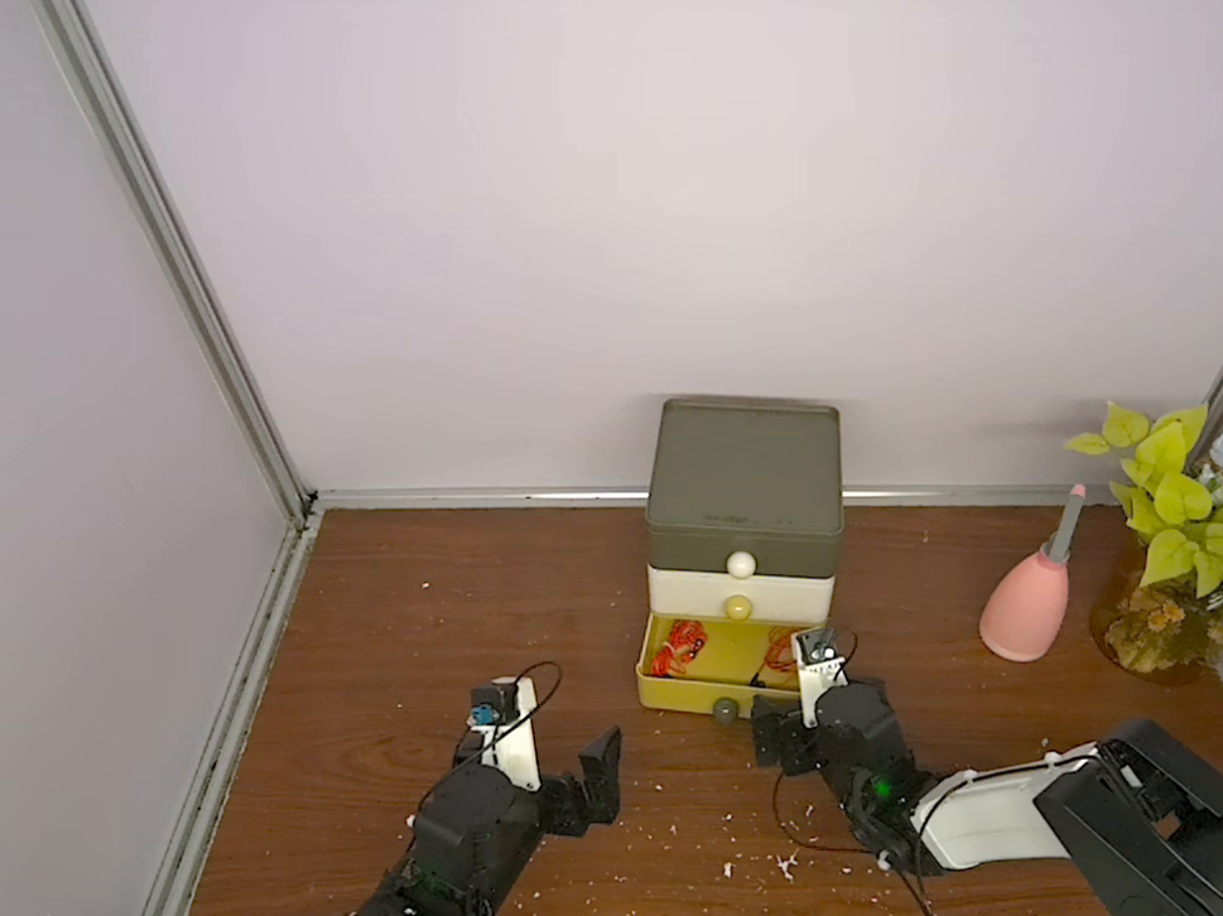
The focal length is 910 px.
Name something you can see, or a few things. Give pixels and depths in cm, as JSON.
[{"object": "olive green top drawer", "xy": [779, 533], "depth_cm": 92.4}, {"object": "pink vase", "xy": [1024, 616], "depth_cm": 103.1}]
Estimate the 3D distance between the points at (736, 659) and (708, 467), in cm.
23.5
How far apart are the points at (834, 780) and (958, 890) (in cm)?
20.0
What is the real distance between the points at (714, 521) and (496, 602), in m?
0.35
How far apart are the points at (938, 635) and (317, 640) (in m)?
0.75
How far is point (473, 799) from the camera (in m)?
0.65
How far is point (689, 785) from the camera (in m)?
0.97
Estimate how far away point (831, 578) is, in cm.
95.9
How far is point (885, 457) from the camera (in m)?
1.26
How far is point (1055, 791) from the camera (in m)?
0.54
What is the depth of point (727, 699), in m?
0.99
